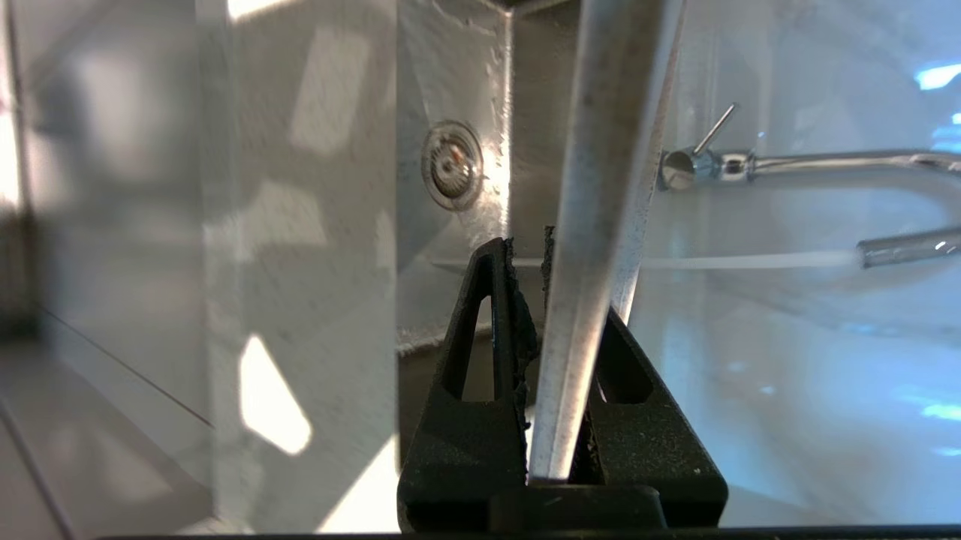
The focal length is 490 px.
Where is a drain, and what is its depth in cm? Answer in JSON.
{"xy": [452, 162], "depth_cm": 64.2}
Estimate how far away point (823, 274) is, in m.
0.57
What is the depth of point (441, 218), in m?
0.64
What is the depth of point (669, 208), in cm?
66.0
